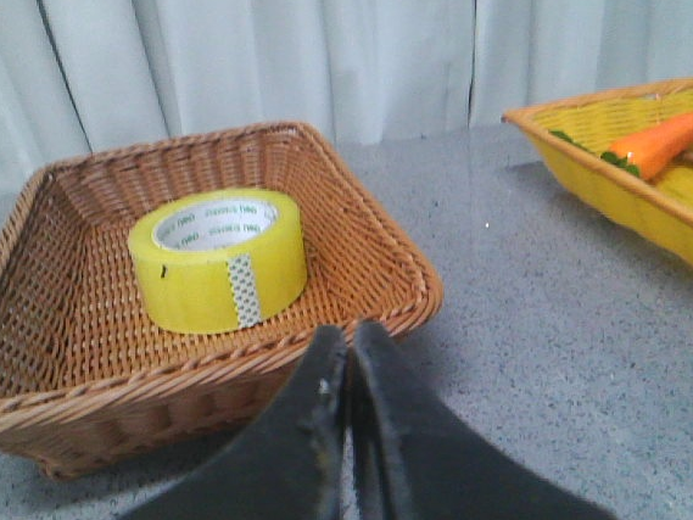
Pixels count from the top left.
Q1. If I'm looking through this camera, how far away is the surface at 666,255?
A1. 0.428m

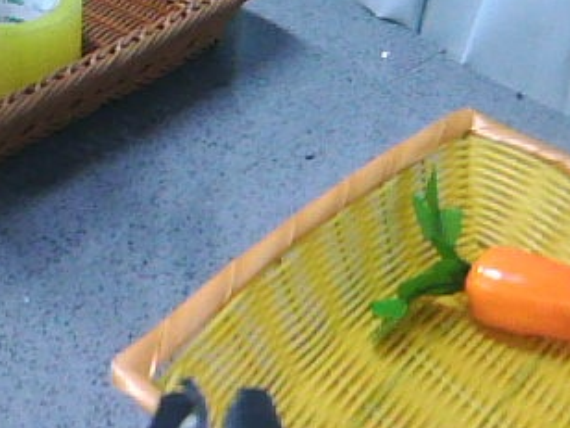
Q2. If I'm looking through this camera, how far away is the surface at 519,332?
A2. 0.465m

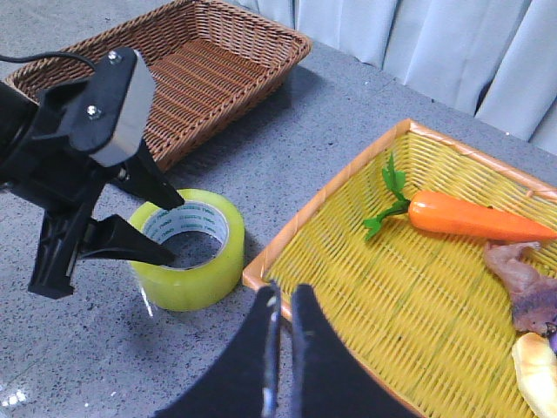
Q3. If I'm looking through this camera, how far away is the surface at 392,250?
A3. 0.442m

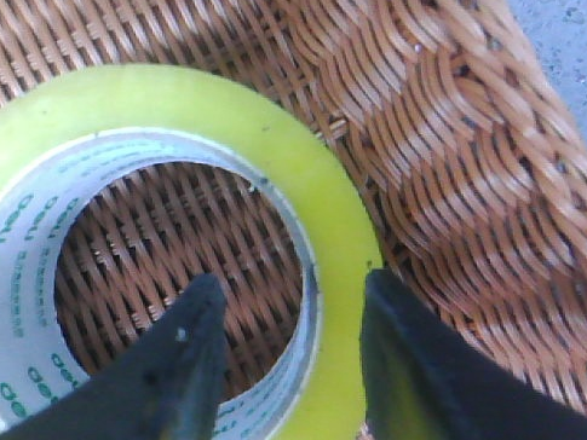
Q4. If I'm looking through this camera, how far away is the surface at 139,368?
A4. 0.080m

